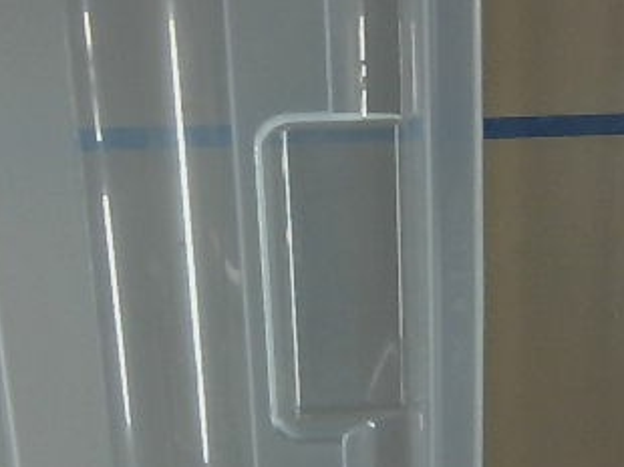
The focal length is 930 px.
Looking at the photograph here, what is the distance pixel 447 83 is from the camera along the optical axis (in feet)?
0.719

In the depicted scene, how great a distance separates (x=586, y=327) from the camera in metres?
0.456

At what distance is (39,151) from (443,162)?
24.3cm

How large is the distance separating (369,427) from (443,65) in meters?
0.282

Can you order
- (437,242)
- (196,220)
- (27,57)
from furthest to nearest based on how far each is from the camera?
(196,220) > (27,57) > (437,242)

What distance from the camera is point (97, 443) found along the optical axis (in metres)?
0.459

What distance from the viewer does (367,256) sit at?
0.438 m

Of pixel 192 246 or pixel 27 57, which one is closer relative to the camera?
pixel 27 57

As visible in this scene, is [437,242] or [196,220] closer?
[437,242]

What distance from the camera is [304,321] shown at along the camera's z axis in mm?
446

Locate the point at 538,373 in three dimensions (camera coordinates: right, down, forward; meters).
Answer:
(0.113, 0.070, 0.462)

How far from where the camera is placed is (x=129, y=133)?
1.359ft

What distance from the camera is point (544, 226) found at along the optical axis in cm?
43.8

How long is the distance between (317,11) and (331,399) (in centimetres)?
18.7

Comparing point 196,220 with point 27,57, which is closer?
point 27,57

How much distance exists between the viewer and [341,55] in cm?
40.8

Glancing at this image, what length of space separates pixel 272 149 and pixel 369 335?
10.2cm

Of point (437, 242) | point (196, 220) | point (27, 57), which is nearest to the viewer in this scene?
point (437, 242)

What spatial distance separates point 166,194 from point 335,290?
0.090 metres

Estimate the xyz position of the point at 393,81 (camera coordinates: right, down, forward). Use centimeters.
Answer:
(3.7, -6.8, 41.3)

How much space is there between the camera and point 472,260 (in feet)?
0.759

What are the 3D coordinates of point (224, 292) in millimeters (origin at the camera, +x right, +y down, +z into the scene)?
(-40, 27, 440)

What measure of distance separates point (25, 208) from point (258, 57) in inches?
4.84
